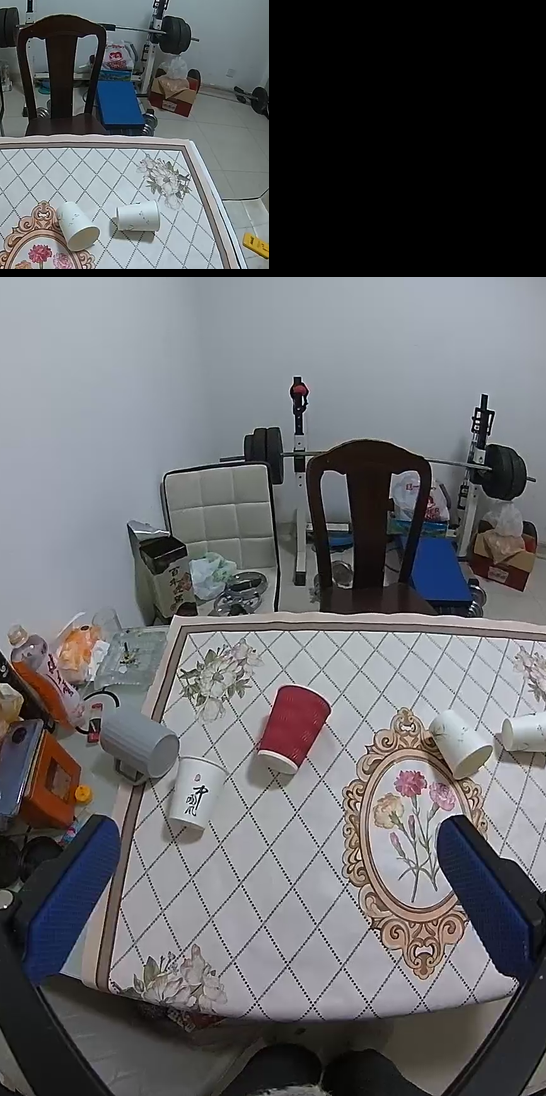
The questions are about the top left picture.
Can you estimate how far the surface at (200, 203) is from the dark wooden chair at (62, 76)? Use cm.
93.2 cm
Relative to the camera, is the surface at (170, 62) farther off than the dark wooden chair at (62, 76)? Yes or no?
yes
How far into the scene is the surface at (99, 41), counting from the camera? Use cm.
127.1 cm
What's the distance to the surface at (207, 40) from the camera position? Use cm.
257.2 cm
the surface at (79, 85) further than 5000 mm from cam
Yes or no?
no
